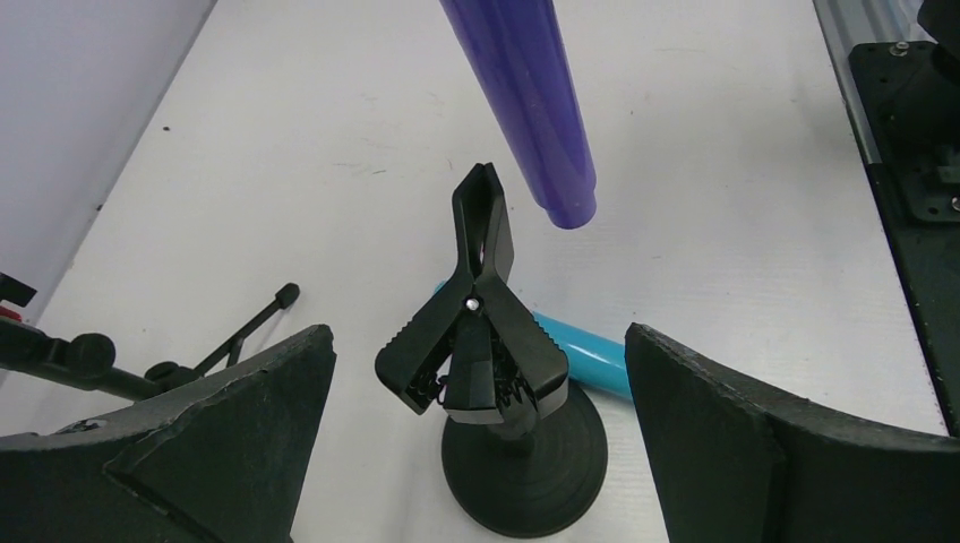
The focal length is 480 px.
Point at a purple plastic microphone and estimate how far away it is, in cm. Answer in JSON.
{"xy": [508, 31], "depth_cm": 13.9}
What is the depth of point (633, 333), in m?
0.143
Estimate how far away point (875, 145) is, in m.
0.407
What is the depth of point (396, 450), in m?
0.338
